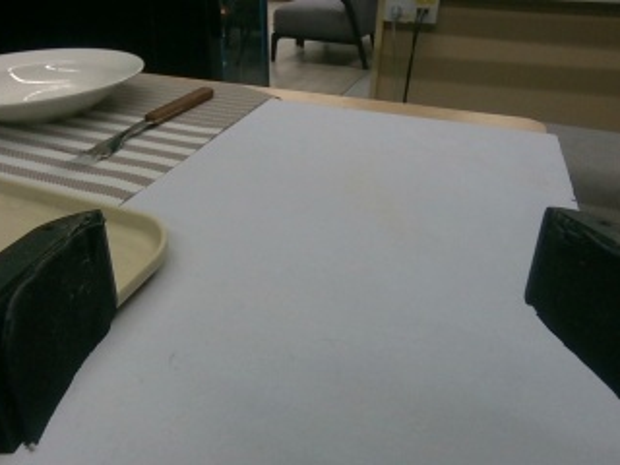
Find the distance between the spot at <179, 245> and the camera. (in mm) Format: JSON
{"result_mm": 246}

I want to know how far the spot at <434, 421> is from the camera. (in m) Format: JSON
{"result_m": 0.159}

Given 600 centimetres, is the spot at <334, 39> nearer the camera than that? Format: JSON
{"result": true}

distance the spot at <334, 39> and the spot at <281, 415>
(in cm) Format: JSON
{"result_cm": 320.9}

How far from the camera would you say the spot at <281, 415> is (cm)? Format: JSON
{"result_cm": 16.0}

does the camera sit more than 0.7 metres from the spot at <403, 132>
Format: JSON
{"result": false}

